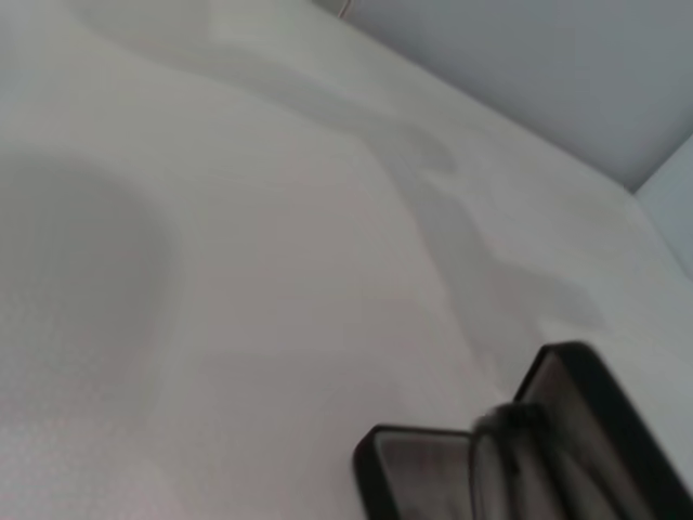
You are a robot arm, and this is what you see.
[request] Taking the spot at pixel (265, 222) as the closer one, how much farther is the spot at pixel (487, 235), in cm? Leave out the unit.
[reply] 14.5
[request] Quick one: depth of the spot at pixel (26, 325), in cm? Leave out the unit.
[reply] 22.9
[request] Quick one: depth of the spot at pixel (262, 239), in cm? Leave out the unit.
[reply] 33.9
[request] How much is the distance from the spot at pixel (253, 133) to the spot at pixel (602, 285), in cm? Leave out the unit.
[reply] 33.0
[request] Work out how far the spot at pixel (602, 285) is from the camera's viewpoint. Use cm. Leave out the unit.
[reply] 56.4
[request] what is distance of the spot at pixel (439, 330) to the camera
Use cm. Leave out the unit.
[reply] 37.1
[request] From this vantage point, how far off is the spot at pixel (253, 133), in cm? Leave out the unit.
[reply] 41.2
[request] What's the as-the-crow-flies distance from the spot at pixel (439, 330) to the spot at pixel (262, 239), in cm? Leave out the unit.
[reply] 11.3
